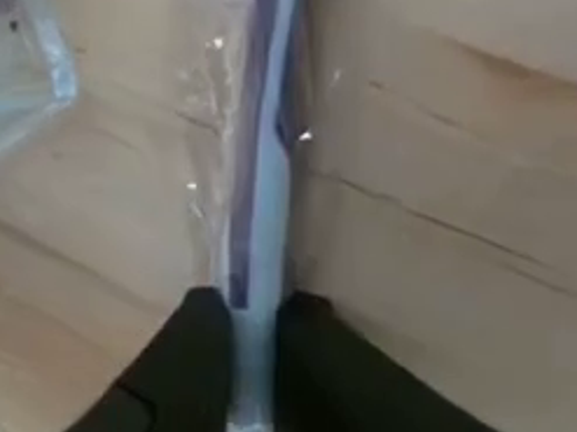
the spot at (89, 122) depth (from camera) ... 0.105 m
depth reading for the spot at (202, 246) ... 0.103 m
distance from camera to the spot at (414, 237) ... 0.097 m
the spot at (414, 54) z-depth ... 0.092 m
